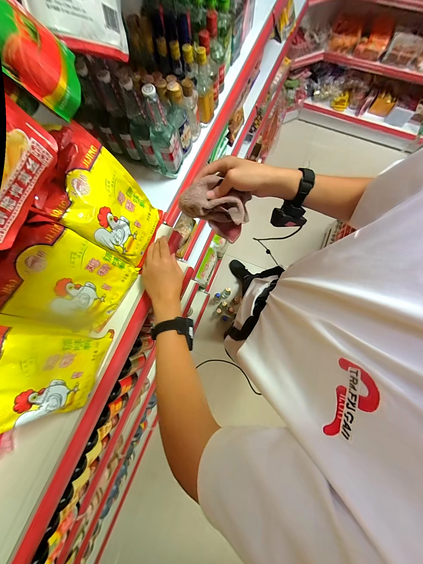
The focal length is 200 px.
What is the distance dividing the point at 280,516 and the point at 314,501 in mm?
29

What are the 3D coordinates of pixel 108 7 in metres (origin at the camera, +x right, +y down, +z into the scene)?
(-0.136, -0.363, 0.260)

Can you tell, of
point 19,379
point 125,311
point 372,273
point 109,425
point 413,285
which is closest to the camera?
point 413,285

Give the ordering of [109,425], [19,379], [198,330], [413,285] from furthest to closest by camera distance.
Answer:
[198,330] → [109,425] → [19,379] → [413,285]

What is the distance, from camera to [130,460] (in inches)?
46.24

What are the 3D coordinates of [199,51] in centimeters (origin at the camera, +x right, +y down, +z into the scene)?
(-2.8, -54.3, 46.4)

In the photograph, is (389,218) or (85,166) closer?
(389,218)

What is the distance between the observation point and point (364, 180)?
36.8 cm

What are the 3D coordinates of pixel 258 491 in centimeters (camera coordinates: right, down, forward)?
(4.0, 18.0, 16.9)

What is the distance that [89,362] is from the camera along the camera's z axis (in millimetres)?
387

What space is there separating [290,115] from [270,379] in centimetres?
285.2

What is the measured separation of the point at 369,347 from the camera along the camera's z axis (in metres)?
0.193

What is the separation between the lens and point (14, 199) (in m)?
0.184

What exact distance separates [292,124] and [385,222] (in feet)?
8.857

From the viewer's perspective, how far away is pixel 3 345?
0.904ft

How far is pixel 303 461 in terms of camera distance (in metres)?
0.176

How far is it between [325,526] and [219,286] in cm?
159.5

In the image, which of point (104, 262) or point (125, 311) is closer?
point (104, 262)

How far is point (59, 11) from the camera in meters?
0.227

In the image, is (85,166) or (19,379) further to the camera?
(85,166)

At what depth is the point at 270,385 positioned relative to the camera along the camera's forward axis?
0.275 metres

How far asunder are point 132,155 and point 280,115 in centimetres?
223.3

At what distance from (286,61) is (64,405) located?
2852 millimetres
